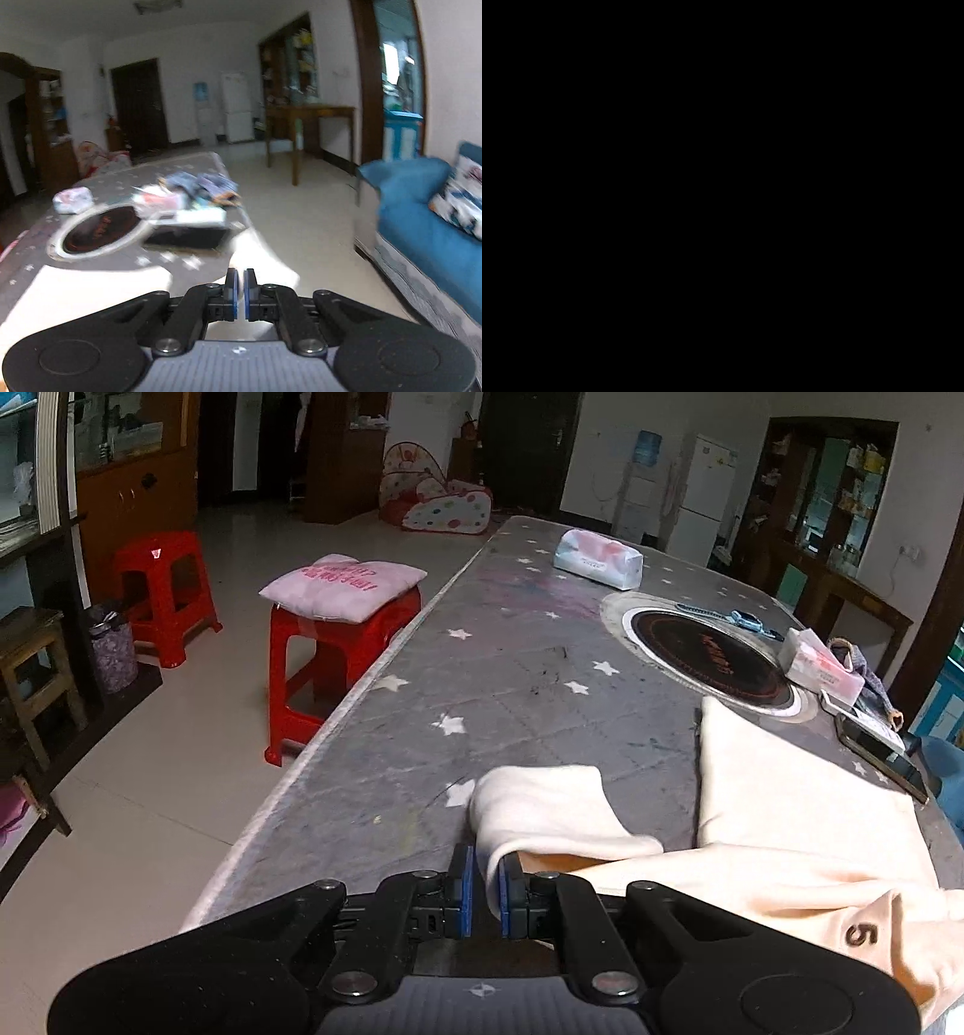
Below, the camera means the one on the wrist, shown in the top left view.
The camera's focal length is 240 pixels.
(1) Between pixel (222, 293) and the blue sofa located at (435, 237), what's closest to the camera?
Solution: pixel (222, 293)
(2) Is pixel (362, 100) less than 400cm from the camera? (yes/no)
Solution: yes
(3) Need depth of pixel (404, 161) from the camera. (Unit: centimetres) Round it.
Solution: 109cm
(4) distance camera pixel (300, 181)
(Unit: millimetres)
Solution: 2463mm
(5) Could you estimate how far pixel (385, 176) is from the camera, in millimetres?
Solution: 1013mm
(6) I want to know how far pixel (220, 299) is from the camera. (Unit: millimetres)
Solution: 94mm
